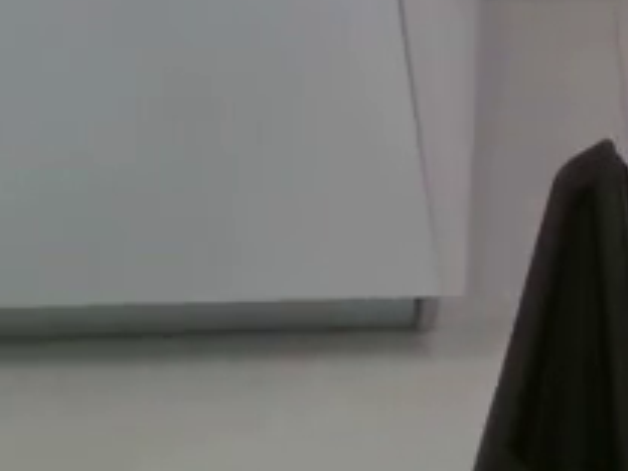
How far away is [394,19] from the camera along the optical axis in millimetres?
597

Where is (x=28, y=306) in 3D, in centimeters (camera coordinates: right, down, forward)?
(-22.4, 5.8, 89.0)

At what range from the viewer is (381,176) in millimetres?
708

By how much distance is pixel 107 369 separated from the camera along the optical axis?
0.892 meters

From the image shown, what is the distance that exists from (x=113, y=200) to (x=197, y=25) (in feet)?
0.624

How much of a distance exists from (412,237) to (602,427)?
0.679 meters

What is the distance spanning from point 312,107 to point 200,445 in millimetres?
309

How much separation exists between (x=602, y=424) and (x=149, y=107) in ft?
2.058

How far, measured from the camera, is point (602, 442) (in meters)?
0.078

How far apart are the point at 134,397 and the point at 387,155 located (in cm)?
32.3

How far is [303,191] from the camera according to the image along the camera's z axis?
73.4 centimetres

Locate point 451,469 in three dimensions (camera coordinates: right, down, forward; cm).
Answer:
(10.7, 18.1, 75.8)

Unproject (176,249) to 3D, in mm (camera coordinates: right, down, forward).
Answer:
(-99, 10, 804)

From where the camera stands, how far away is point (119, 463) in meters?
0.833

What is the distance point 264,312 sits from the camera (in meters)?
0.868

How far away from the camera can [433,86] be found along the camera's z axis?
652 mm

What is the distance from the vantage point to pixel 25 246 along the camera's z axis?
0.827m
